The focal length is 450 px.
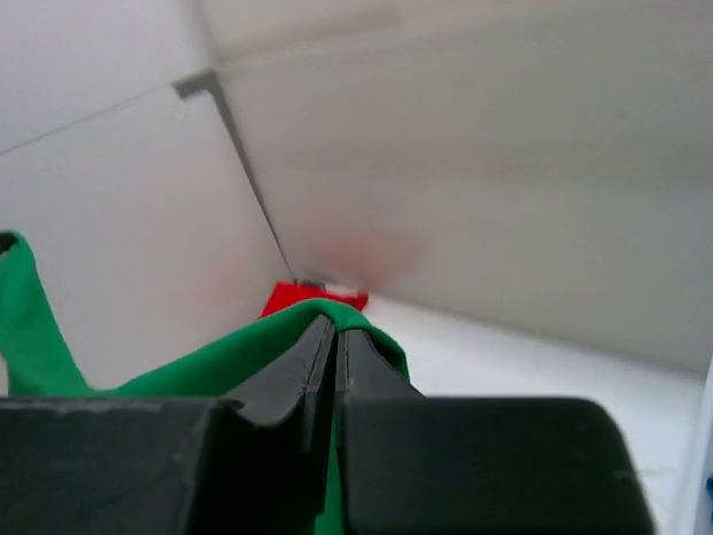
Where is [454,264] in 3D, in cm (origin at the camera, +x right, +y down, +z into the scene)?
(18.1, -0.6, 82.3)

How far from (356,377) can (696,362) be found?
771 millimetres

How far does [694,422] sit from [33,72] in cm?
107.3

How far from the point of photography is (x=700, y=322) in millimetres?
622

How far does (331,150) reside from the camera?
2.713 ft

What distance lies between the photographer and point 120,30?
29.78 inches

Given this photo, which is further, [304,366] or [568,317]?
[568,317]

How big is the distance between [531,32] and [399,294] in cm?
56.8

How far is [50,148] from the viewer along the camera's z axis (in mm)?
698

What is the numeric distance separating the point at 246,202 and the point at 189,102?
0.244m

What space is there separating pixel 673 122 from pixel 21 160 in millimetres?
876

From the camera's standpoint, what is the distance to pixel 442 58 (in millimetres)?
609

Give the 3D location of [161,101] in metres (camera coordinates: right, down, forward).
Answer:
(-0.361, -0.308, 0.832)

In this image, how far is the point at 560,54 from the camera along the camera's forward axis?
52.5cm

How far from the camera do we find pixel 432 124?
0.676 m

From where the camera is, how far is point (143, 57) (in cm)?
79.2

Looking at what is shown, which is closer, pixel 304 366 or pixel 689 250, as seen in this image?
pixel 304 366

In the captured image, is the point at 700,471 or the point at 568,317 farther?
the point at 568,317

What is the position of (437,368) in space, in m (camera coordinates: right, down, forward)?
(0.148, 0.183, 0.813)

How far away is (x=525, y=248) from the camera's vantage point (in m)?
0.714

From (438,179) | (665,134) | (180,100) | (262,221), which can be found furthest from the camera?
(262,221)

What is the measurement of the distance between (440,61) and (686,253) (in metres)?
0.413

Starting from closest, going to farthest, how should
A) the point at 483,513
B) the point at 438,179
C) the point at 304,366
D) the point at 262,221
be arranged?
1. the point at 483,513
2. the point at 304,366
3. the point at 438,179
4. the point at 262,221
